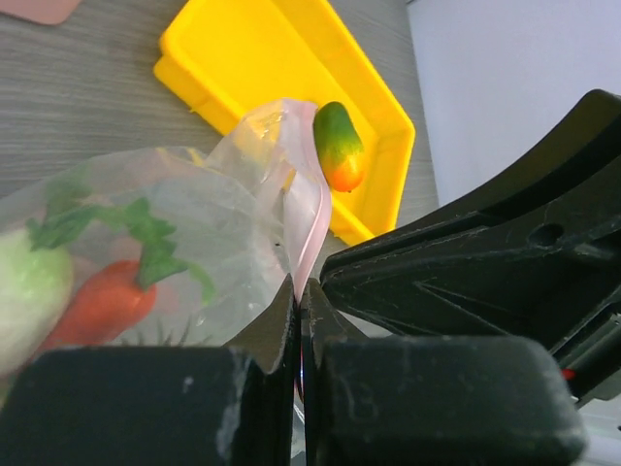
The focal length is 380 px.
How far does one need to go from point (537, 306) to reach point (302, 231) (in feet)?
0.289

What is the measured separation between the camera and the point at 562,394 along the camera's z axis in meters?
0.031

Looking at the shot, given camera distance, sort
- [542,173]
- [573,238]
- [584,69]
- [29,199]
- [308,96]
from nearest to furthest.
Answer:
[573,238] < [542,173] < [29,199] < [308,96] < [584,69]

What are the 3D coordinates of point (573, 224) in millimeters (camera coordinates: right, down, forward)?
(74, -3, 107)

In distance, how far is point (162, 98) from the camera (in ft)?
1.232

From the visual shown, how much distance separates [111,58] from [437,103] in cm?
69.1

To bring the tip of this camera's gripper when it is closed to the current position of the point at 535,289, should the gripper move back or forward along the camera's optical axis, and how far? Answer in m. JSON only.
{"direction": "back", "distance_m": 0.021}

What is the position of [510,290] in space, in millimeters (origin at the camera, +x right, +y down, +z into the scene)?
(69, 19, 130)

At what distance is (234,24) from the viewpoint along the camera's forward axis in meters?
0.451

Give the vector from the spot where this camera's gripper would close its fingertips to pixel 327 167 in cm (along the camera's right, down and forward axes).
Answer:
(2.5, -11.0, 36.6)

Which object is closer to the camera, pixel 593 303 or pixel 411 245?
pixel 593 303

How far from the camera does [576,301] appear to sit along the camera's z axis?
120 millimetres

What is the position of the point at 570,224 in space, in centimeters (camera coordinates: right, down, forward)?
(7.4, -0.3, 10.8)

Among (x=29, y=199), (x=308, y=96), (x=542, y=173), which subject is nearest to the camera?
(x=542, y=173)

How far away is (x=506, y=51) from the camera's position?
74.1cm

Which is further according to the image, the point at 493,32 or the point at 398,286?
the point at 493,32

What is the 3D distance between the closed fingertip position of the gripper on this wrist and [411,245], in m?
0.044

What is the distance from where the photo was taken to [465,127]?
0.807m

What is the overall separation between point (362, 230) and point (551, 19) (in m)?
0.572

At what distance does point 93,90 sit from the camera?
0.328m

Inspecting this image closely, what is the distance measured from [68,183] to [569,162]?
1.045ft

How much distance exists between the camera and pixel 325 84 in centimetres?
56.6

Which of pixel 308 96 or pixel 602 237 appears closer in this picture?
pixel 602 237

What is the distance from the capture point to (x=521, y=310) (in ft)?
0.445

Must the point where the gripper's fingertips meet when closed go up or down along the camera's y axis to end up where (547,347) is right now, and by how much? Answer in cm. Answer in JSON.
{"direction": "down", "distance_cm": 1.9}

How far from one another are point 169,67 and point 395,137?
396mm

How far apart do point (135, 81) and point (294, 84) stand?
0.728 feet
